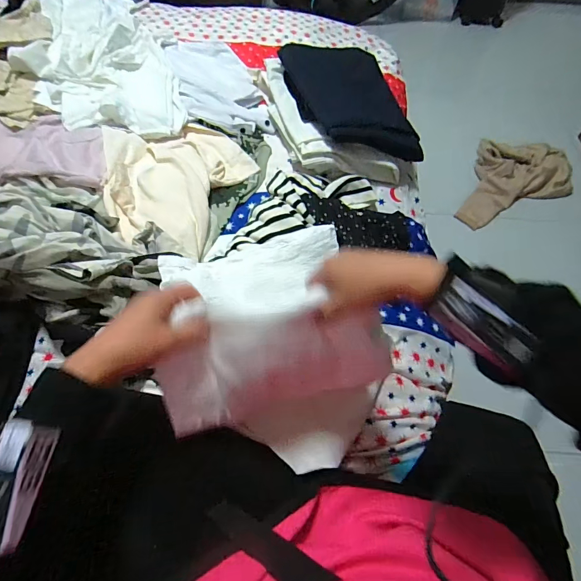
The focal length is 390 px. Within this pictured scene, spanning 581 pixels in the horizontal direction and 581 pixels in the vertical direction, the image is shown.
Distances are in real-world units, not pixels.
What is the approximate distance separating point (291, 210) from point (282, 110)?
1.013ft

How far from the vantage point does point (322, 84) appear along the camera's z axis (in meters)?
0.758

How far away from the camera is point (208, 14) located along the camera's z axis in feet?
3.489

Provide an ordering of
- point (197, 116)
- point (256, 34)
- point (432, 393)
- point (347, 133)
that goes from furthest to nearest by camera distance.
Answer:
point (256, 34) > point (197, 116) > point (347, 133) > point (432, 393)

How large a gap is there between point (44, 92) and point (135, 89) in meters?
0.212

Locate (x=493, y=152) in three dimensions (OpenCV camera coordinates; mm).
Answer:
(856, -586, 1602)

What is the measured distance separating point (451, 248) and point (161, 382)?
89.24 inches

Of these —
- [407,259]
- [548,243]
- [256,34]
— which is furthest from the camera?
[548,243]

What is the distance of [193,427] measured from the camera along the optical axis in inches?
16.48

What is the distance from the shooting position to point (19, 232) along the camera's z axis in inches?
20.98

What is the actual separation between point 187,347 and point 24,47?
90.6 centimetres

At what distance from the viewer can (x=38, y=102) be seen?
2.682 ft

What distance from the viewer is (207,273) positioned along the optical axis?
54.0 cm

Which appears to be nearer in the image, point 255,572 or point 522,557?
point 255,572

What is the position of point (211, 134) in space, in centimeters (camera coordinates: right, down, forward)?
(-16.7, -33.2, 79.8)

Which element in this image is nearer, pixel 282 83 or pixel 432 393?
pixel 432 393

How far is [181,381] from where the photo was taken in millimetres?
396

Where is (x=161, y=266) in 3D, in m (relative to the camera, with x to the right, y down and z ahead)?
(-0.183, -0.036, 0.549)

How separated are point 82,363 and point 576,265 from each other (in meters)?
2.083

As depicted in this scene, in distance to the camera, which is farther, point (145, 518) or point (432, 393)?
point (432, 393)

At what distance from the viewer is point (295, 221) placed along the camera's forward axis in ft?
1.935

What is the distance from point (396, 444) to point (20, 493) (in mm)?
467

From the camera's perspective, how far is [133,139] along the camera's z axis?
0.756 meters
